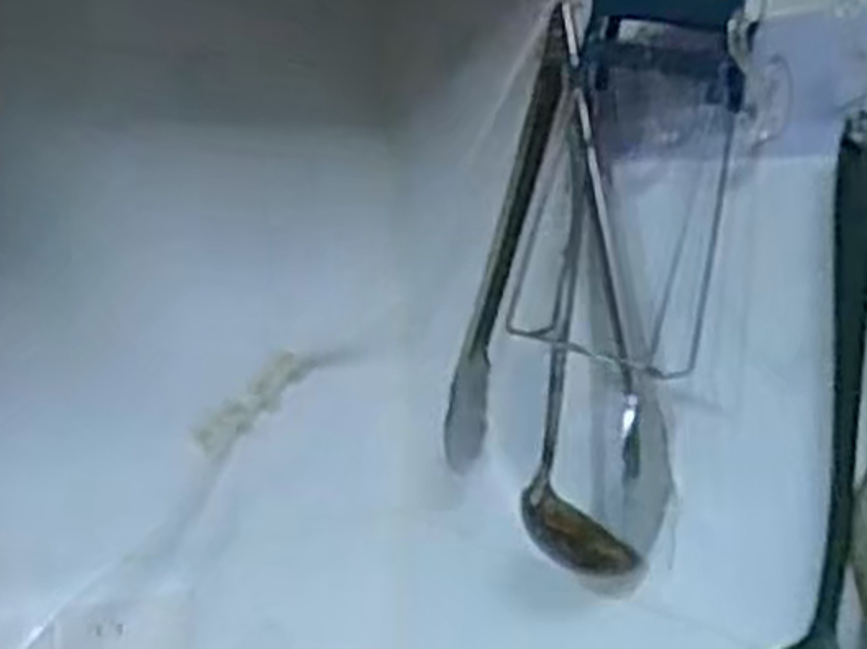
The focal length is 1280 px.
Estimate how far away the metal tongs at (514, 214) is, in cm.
70.6
